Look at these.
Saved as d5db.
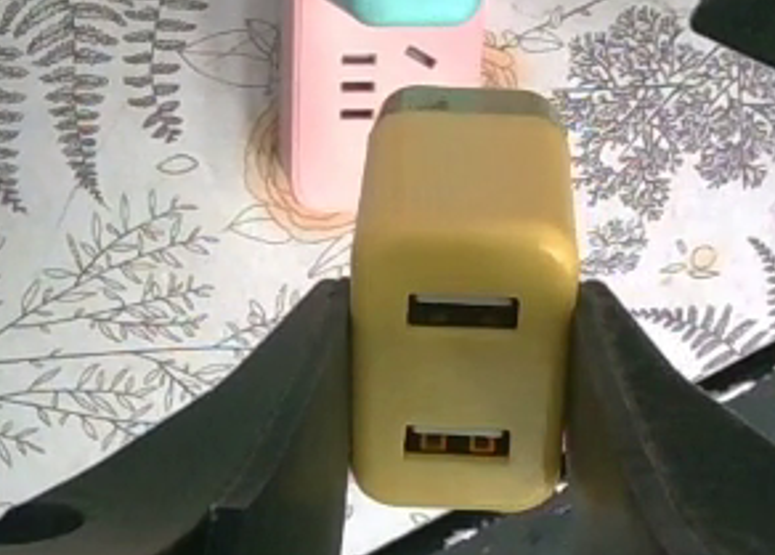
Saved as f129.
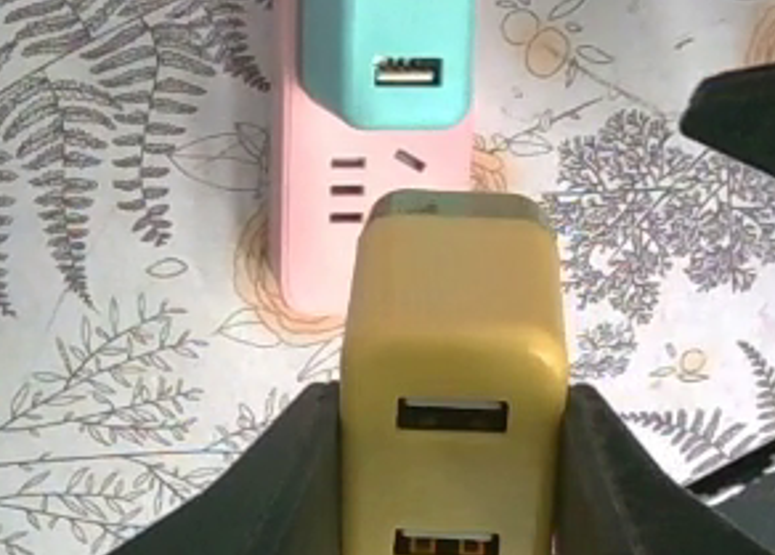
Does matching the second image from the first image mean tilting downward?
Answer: no
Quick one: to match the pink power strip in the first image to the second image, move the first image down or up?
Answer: down
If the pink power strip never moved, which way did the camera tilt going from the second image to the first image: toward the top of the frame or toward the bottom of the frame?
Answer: toward the bottom of the frame
